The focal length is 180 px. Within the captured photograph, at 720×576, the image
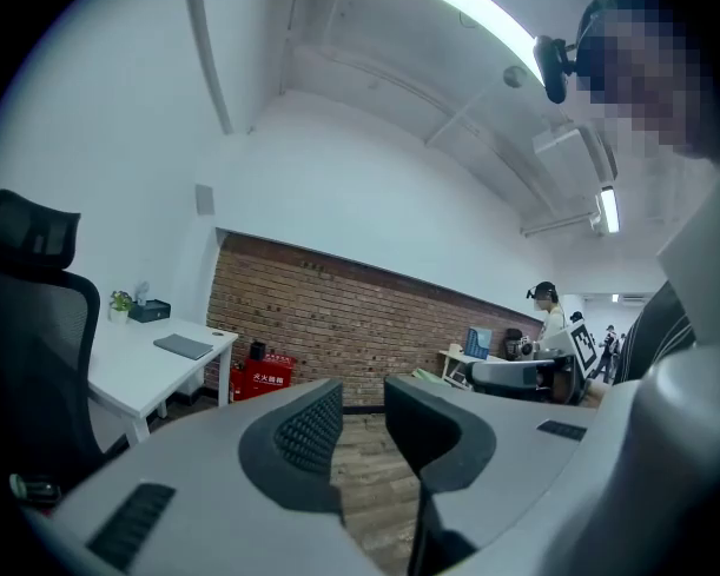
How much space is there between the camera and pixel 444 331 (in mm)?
1837

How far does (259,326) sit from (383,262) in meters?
1.14

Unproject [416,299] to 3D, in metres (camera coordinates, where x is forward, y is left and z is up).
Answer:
(1.725, -0.566, -0.118)

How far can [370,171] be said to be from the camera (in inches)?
57.12

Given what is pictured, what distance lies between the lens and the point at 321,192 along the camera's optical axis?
131.0 centimetres

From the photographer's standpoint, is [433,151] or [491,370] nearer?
[491,370]

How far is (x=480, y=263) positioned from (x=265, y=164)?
7.884 ft

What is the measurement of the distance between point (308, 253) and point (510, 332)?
311.2cm

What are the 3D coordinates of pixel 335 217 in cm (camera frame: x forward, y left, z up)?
(134.7, 19.7, 56.1)

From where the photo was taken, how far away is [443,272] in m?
1.68

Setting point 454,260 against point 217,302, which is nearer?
point 217,302

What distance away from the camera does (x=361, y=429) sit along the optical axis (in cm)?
127.3

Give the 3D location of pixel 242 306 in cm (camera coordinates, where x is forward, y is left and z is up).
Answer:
(125.0, 92.7, -14.6)

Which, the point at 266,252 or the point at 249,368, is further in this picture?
the point at 266,252

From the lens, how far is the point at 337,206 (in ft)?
4.44

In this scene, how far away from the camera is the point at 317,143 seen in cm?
129.6

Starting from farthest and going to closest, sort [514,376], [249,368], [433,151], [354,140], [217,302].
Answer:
[433,151] → [354,140] → [217,302] → [249,368] → [514,376]

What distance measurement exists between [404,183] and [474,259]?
1.17 m

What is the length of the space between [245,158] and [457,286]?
230.8 centimetres

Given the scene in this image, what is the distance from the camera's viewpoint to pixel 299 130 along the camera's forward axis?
4.077ft

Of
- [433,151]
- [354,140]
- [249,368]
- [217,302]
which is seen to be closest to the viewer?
[249,368]

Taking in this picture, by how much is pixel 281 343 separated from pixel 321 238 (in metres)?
0.89

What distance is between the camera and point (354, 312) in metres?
1.53
